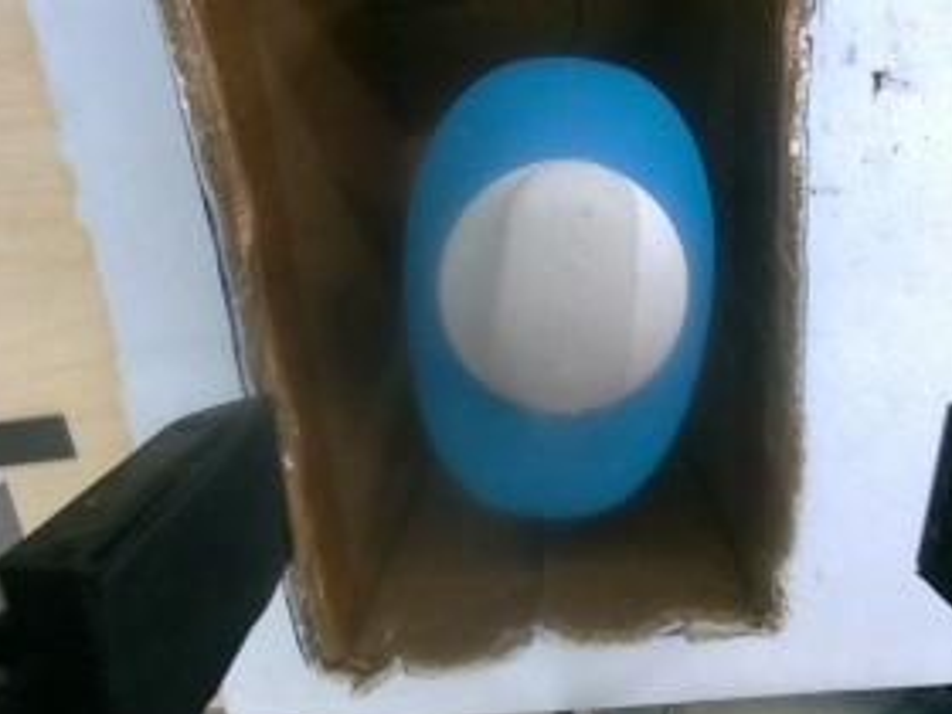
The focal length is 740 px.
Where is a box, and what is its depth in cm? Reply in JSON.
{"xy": [321, 79], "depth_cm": 17.7}
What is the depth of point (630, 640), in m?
0.14
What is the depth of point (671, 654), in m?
0.33
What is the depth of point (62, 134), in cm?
28.7
